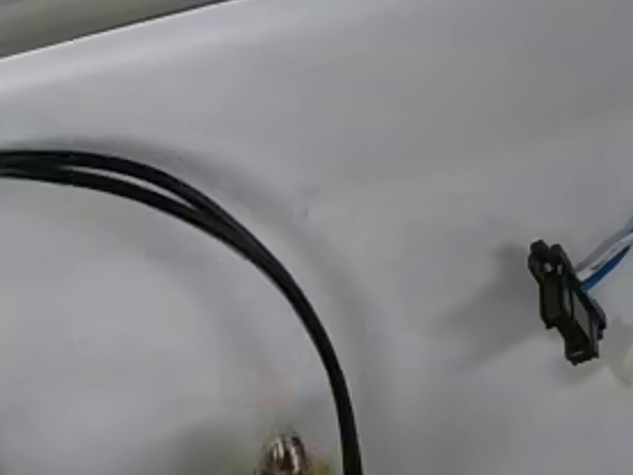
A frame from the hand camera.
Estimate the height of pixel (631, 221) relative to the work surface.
0.000 meters
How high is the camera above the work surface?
0.102 meters
